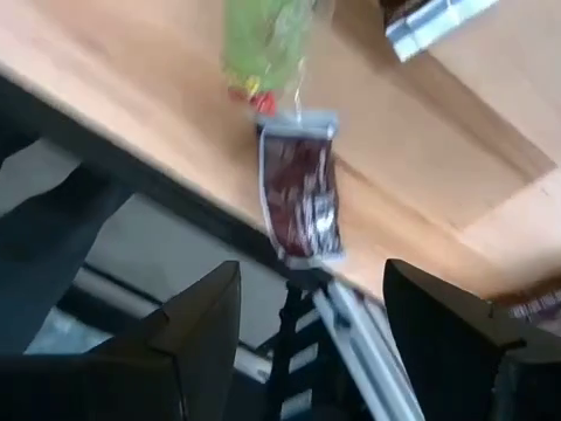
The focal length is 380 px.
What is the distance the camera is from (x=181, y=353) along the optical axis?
0.061 m

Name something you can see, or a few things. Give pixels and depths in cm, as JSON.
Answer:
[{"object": "dark brown bar", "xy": [299, 192], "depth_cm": 13.4}]

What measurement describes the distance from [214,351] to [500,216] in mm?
111

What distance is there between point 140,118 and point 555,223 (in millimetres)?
151

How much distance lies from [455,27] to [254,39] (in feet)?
0.180

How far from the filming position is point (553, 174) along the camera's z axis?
4.73 inches

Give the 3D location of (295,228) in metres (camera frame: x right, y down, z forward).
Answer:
(0.005, 0.007, 0.141)

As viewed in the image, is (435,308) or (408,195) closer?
(435,308)

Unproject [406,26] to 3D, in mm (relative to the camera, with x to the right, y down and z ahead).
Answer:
(33, -48, 99)

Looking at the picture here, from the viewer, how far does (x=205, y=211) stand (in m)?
0.158

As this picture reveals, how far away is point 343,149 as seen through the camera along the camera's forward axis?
12.8cm

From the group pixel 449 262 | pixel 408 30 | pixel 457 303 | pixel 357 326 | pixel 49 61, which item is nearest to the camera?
pixel 457 303

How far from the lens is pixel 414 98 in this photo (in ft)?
0.370

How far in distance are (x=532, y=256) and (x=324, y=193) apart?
0.275ft

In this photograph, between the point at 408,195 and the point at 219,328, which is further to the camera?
the point at 408,195

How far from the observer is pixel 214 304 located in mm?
78

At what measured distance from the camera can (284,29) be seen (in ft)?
0.352

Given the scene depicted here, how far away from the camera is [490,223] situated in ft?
0.448
